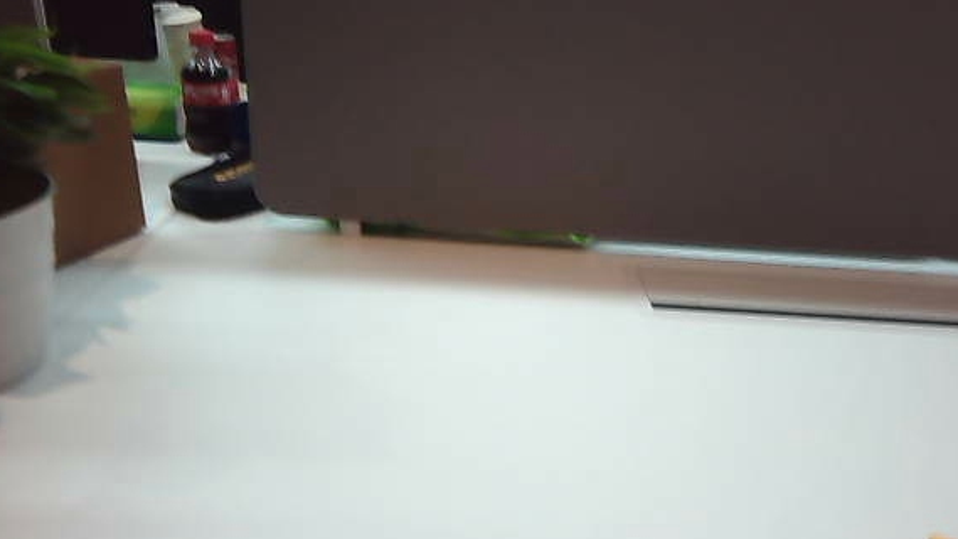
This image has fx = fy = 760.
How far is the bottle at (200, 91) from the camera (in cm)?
99.4
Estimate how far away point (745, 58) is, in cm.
76.1
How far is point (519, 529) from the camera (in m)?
0.462
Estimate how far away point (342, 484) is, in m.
0.487
